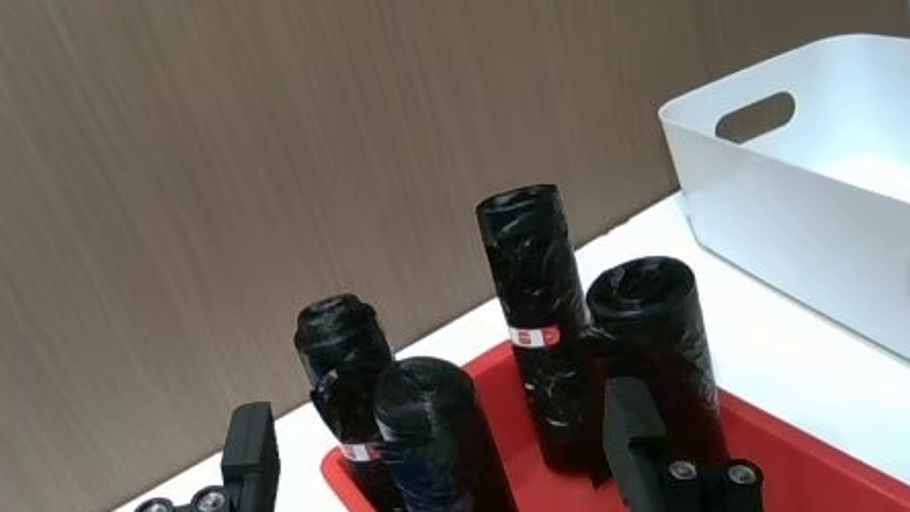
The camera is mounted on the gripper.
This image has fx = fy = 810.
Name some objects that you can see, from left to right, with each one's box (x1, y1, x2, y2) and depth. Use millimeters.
1. black cylindrical roll: [475, 184, 601, 469], 420 mm
2. black cylindrical roll: [584, 258, 728, 465], 312 mm

